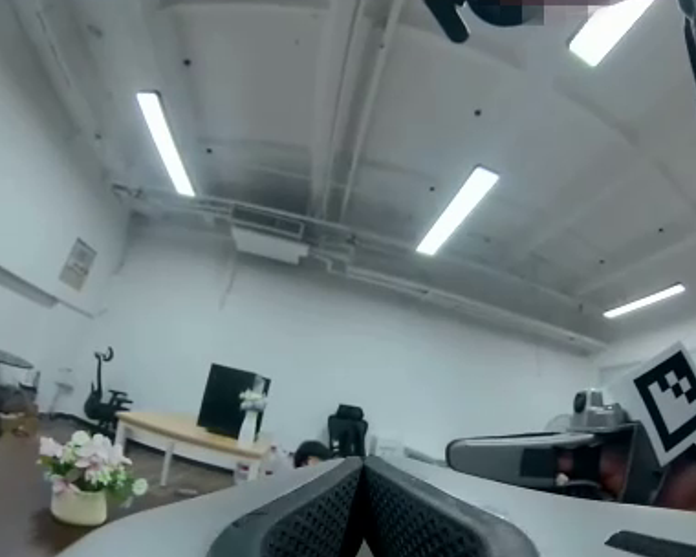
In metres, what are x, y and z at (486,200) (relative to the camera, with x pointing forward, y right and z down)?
(3.140, 1.646, -0.975)

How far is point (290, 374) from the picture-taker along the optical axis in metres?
3.329

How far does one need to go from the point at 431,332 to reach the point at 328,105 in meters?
3.122

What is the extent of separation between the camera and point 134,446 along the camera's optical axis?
99.72 inches

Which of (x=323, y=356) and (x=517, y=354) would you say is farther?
(x=517, y=354)

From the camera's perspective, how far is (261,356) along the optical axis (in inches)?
132.53

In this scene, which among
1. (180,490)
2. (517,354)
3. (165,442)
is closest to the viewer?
(180,490)

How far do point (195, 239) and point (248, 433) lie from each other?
324.4 cm

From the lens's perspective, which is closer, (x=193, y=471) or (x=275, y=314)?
(x=193, y=471)

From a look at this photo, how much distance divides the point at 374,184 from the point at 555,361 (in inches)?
169.04

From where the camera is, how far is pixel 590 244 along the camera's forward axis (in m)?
3.205

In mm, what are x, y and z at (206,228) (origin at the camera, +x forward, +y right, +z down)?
(3980, -2130, -802)

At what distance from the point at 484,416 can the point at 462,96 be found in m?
3.983

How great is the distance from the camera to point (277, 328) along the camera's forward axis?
3.551 meters

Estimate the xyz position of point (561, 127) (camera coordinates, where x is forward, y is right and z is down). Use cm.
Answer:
(207.6, 192.9, -147.0)

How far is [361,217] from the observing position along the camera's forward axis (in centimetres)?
381.0

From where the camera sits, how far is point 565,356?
4.152 metres

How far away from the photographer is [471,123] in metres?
2.356

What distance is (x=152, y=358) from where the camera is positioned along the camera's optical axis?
3083 mm

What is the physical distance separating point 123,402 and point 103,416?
0.294m

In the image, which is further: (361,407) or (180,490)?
(361,407)

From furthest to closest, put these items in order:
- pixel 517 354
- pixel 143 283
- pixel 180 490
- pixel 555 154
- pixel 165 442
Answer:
pixel 517 354, pixel 143 283, pixel 165 442, pixel 555 154, pixel 180 490

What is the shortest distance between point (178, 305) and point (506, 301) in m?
4.946
